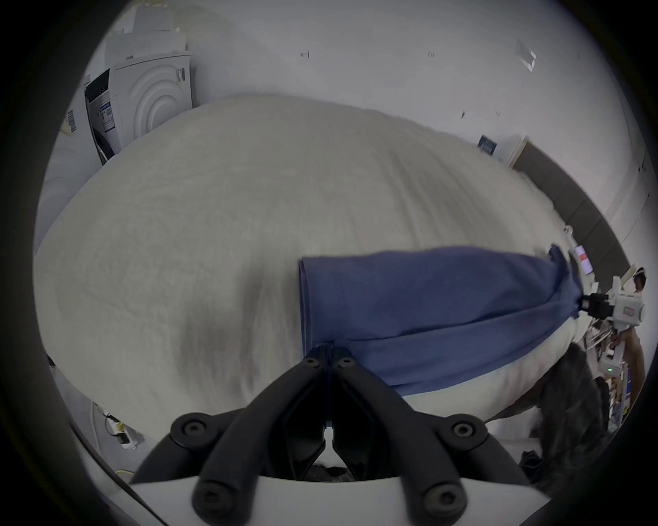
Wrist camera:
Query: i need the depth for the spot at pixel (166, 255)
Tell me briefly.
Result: 5.3 inches.
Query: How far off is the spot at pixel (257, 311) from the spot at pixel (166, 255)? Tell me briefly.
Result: I get 4.1 inches.
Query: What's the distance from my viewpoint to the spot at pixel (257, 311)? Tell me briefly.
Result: It's roughly 5.0 inches from the lens.
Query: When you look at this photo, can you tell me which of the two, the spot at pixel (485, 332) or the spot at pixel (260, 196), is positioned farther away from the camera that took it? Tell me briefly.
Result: The spot at pixel (260, 196) lies farther out.
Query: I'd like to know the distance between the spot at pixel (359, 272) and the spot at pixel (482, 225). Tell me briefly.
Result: I'd say 10.2 inches.
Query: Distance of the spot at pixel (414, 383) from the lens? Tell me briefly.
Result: I'd say 4.7 inches.
